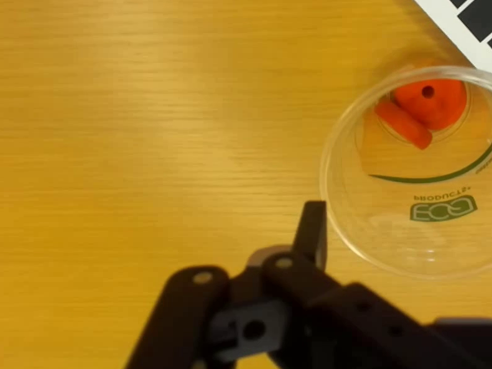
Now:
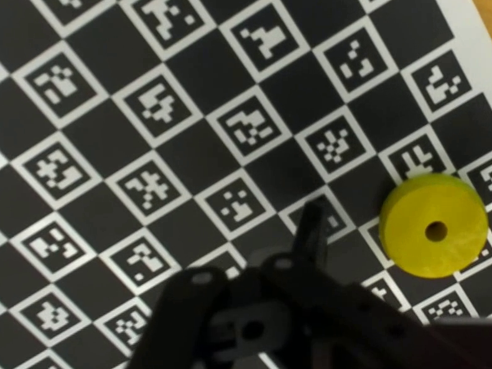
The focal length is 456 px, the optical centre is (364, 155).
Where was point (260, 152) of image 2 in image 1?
out of view
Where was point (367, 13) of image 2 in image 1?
out of view
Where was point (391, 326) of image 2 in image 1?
on the gripper
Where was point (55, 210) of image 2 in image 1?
out of view
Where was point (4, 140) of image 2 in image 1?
out of view
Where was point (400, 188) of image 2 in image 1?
out of view
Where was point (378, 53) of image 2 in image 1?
out of view
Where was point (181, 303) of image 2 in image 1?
on the gripper
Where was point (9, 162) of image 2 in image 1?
out of view
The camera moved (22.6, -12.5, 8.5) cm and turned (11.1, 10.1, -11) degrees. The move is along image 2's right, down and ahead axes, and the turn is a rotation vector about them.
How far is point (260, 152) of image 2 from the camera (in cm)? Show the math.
Match in image 1: out of view, so can't triangulate
Estimated depth ≈ 15.0 cm
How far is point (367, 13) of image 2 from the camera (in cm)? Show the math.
Match in image 1: out of view, so can't triangulate
Estimated depth ≈ 13.8 cm
